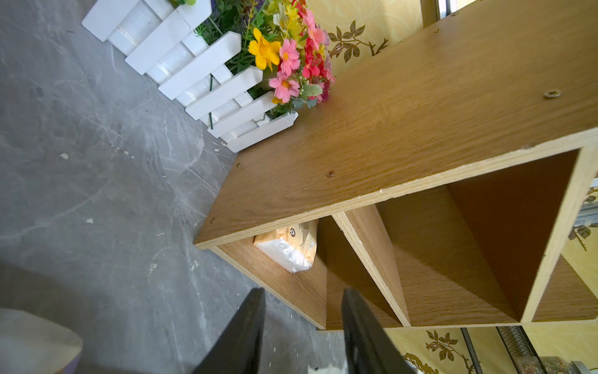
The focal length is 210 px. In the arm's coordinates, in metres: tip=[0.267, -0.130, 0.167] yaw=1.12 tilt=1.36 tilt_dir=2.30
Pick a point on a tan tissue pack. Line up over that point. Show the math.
Tan tissue pack: pixel (288, 246)
Going straight down, the gripper lands at: (112, 322)
Gap right in the picture ≈ 0.134 m
Gap up in the picture ≈ 0.090 m
Picture right, in the arm's axes = (cos(yaw), sin(yaw)) = (cos(1.12), sin(1.12)) = (0.436, 0.900)
Picture up, in the arm's axes = (-sin(yaw), cos(yaw)) = (-0.900, 0.436)
Move = gap right × picture right + gap up × picture up = 0.134 × (0.436, 0.900) + 0.090 × (-0.900, 0.436) = (-0.023, 0.160) m
Goal = tip + move = (0.267, -0.130) + (-0.023, 0.160) = (0.244, 0.030) m
Length of the move = √((-0.023)² + 0.160²) = 0.162 m
Lined up to begin with (within 0.02 m)? 0.162 ≥ 0.02, so no
